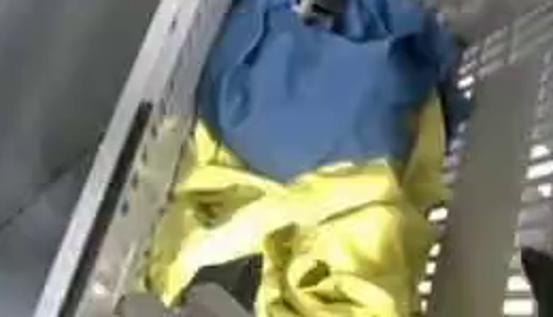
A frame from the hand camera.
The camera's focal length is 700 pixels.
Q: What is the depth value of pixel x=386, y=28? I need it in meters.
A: 0.650 m.
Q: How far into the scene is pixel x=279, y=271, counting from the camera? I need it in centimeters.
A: 54.3 cm.
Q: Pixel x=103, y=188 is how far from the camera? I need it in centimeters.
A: 39.4 cm.
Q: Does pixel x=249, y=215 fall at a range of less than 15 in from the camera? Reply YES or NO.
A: NO.
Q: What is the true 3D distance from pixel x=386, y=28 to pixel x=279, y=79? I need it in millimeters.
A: 150 mm.
